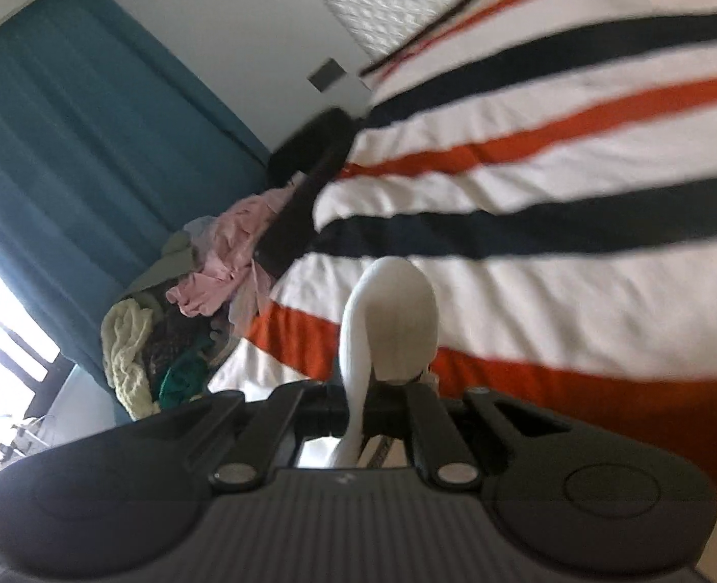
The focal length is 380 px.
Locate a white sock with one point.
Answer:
(393, 315)

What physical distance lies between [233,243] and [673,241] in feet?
4.067

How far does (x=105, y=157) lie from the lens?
53.63 inches

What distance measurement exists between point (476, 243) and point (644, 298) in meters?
0.208

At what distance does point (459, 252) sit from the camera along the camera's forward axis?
41.3 cm

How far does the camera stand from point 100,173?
4.438ft

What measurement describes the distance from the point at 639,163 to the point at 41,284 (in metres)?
1.815

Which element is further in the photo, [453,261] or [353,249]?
[353,249]

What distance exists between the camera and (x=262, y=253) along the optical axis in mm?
1099

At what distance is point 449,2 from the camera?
0.702 metres

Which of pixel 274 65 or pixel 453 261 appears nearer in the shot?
pixel 453 261

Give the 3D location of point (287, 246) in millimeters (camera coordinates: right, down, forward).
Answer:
(-203, -128, 1070)

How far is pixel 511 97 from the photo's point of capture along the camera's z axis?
517 millimetres

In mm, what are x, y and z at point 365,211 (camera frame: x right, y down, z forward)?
(12, -128, 599)

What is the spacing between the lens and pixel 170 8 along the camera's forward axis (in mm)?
1226

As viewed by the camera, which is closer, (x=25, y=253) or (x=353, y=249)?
(x=353, y=249)

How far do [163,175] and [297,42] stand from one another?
86.5 centimetres

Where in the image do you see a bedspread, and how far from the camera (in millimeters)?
[571,224], 319 millimeters

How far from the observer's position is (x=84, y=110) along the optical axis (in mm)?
1280
